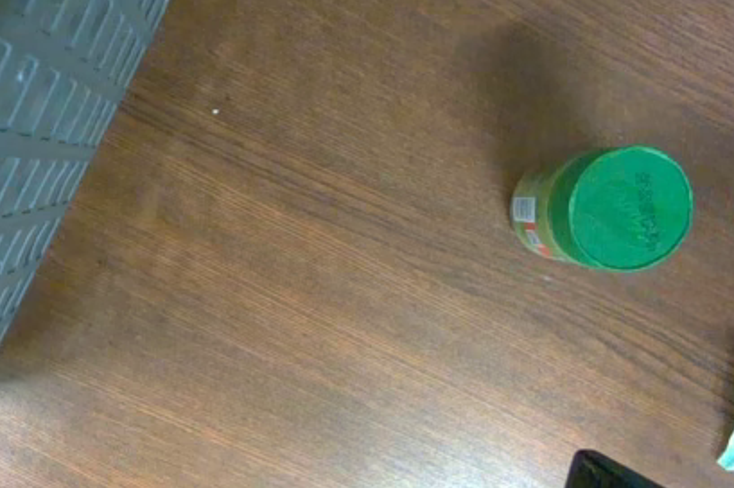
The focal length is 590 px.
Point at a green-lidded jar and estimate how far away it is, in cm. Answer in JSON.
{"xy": [600, 209], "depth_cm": 30.4}
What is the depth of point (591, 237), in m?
0.31
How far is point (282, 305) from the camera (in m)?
0.40
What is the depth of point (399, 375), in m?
0.40
